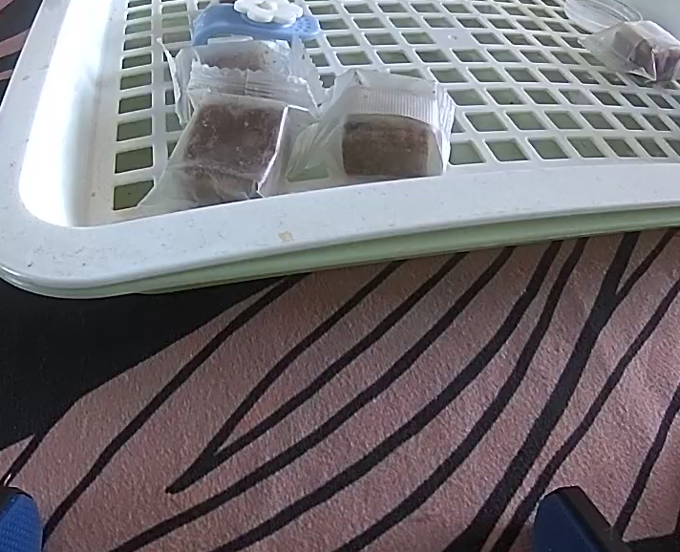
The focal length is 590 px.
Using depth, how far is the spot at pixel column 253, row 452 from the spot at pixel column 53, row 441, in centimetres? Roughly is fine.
About 4 cm.

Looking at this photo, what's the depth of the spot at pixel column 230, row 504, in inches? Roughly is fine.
The spot at pixel column 230, row 504 sits about 4 in away.

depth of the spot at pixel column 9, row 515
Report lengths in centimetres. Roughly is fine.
Maybe 9 cm.

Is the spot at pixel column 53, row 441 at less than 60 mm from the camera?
No

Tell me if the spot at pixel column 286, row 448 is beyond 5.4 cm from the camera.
Yes

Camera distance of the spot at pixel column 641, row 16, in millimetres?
Approximately 278 mm.

